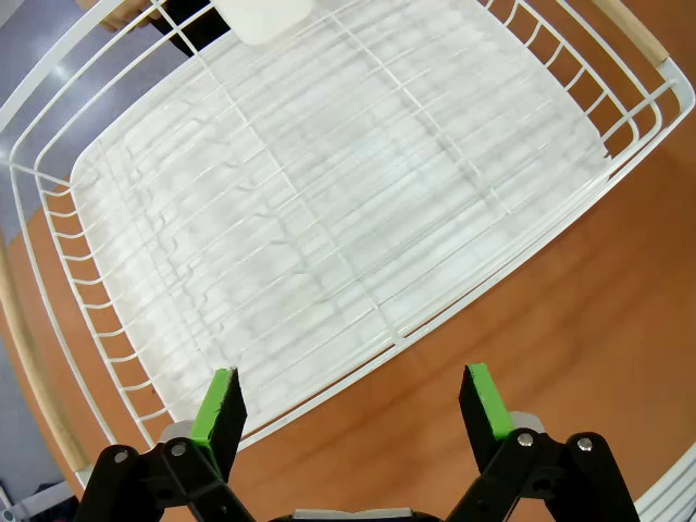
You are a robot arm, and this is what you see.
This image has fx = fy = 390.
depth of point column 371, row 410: 0.283 meters
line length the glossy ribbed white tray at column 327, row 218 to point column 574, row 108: 0.237 meters
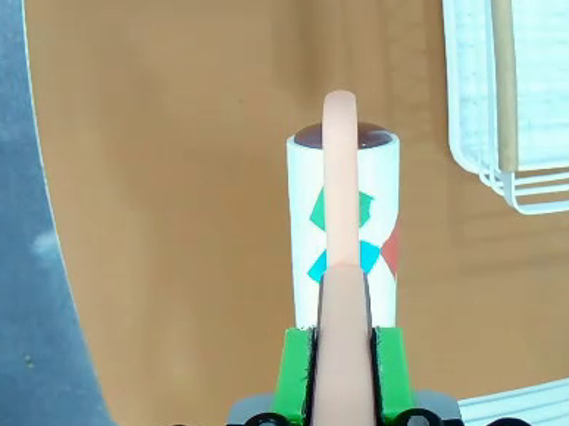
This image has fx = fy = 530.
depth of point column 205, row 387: 0.530 meters
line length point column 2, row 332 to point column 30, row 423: 0.318 meters
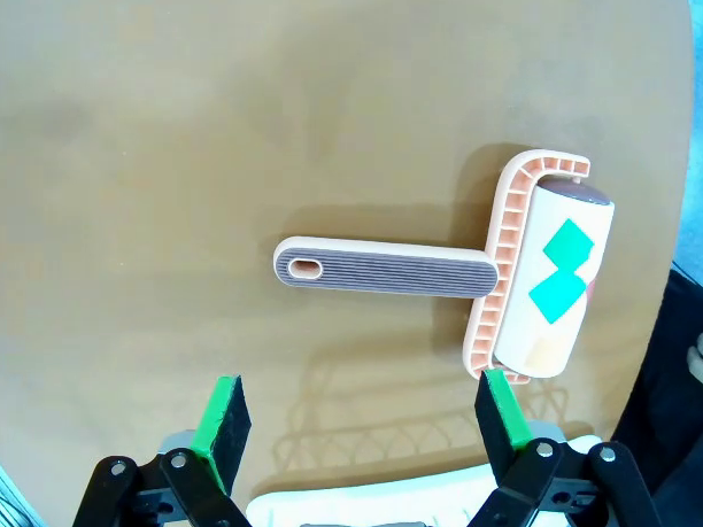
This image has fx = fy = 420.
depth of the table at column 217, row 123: 0.188 meters
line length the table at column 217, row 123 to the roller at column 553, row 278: 0.188 meters
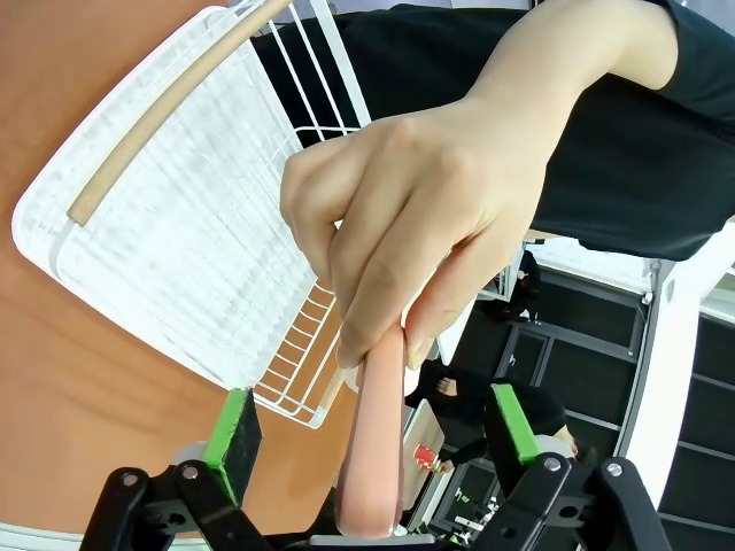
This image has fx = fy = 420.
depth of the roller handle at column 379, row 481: 0.101 meters
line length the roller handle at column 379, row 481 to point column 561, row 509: 0.050 meters
